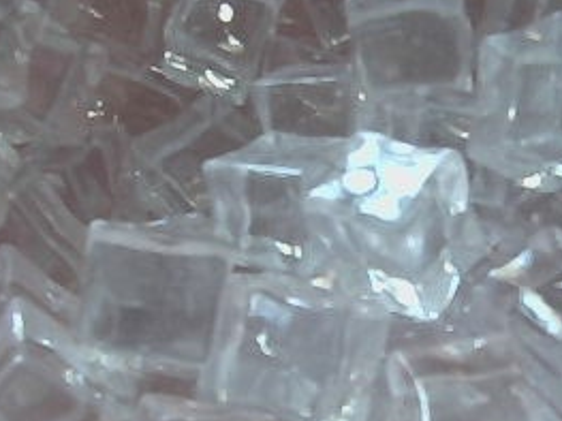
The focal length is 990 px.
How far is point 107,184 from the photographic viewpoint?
22.2 cm

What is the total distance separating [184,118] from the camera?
0.226 m

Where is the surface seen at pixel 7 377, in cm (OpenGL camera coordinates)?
(-4.2, -2.6, -15.6)

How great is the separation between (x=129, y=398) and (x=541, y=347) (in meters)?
0.070

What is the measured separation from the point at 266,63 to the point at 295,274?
6.1 centimetres

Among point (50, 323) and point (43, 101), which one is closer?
point (50, 323)

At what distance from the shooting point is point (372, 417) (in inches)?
6.24

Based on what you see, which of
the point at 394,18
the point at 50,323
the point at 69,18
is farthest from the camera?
the point at 69,18

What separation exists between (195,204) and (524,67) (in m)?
0.076

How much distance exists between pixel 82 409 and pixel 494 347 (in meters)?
0.068

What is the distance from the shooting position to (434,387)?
0.513 feet

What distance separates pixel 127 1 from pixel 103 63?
0.016 metres

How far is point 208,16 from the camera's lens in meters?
0.222

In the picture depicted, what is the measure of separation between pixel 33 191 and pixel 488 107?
0.093m

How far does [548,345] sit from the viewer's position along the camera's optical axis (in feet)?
0.533

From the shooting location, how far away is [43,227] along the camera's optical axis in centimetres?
20.2

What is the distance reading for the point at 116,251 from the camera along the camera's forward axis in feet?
0.561

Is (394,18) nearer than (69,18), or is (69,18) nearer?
(394,18)

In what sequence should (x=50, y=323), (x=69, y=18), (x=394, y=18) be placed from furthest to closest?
(x=69, y=18) > (x=394, y=18) > (x=50, y=323)

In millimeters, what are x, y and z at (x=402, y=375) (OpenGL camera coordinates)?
(20, -27, -159)

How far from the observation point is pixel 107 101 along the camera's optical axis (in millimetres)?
226

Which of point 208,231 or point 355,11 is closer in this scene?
point 208,231

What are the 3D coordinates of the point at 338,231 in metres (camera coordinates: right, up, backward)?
(0.010, -0.004, -0.175)
